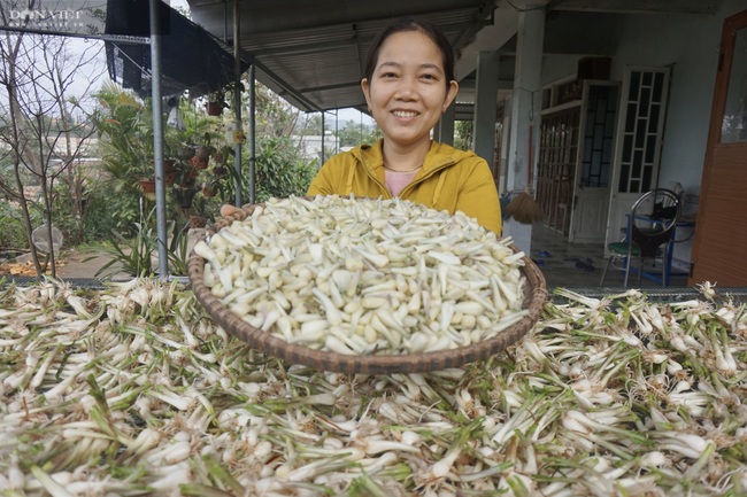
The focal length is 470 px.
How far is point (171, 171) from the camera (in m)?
4.336
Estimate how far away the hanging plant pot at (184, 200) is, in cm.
461.7
